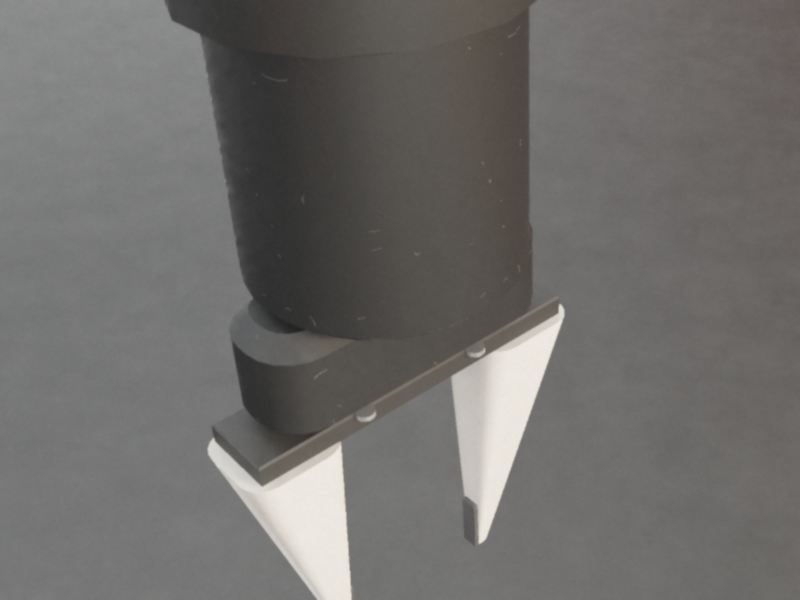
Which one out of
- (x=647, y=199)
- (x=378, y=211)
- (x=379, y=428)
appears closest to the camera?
(x=378, y=211)

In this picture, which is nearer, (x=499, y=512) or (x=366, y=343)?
(x=366, y=343)

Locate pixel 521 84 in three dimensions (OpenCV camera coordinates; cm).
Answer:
(2.4, -4.3, 25.0)

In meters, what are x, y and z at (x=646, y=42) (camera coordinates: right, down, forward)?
(0.341, -0.356, 1.749)

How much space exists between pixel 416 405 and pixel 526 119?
77.4cm

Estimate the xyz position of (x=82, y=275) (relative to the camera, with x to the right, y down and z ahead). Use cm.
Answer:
(-30.2, -2.3, 120.3)

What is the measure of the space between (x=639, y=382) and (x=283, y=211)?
83.6 centimetres

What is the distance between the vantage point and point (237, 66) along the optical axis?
0.771ft

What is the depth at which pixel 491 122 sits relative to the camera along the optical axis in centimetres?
24.3

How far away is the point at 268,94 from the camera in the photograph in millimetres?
233

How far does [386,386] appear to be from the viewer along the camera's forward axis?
289mm

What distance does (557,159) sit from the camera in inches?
56.05

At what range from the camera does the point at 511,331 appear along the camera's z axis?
317 mm

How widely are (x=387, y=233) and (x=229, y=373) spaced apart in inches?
32.72

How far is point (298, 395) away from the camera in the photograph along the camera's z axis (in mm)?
274

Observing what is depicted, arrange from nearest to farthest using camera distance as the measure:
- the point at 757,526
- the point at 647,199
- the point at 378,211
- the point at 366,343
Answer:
the point at 378,211 < the point at 366,343 < the point at 757,526 < the point at 647,199

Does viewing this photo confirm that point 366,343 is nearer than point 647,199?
Yes

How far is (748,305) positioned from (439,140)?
969 millimetres

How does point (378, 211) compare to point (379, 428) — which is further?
point (379, 428)

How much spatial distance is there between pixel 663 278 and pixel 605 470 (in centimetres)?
30.2

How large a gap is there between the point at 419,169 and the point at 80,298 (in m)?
0.97

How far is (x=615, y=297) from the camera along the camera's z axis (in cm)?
116.7

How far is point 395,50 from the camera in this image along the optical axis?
217mm
